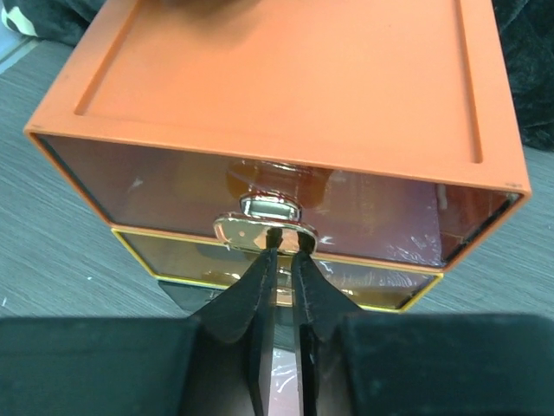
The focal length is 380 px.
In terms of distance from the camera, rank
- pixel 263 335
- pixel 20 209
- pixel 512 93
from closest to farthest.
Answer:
pixel 263 335 → pixel 512 93 → pixel 20 209

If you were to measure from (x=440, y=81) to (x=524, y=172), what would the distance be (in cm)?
4.5

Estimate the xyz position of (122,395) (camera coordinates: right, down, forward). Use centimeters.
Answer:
(-1.3, 1.5, 3.0)

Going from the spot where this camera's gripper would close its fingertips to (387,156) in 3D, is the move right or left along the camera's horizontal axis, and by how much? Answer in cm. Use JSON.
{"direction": "right", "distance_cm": 3.2}

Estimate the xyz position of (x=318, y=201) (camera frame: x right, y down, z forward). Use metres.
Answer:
(0.015, -0.002, 0.131)

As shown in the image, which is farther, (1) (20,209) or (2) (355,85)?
(1) (20,209)

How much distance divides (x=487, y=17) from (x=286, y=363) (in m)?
0.24

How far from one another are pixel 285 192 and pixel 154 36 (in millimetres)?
82

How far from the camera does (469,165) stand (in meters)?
0.11

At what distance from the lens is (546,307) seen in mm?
307

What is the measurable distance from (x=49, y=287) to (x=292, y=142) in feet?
0.98

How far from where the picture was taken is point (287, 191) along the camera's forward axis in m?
0.13

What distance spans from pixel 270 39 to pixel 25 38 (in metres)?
0.52

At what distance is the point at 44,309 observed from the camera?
315mm

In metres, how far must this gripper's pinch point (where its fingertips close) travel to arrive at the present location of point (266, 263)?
0.02

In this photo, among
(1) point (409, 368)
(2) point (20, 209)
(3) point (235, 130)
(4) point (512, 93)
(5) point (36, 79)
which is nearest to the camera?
(1) point (409, 368)

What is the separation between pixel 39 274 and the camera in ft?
1.08

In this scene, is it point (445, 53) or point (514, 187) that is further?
point (445, 53)

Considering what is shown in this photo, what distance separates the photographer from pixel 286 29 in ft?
0.49

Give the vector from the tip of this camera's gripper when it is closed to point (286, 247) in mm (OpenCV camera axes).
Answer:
(2, -5, -5)

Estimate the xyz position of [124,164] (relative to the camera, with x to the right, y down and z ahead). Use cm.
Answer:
(-5.2, -1.5, 13.1)

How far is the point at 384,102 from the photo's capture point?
13.0cm

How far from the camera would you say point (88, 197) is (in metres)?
0.15

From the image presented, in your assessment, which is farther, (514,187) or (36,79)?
(36,79)

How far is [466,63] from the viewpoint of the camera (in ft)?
0.46

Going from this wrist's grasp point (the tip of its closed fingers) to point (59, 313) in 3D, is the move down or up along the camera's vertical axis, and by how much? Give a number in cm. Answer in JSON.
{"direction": "down", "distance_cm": 6.7}

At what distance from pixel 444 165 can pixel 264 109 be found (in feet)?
0.20
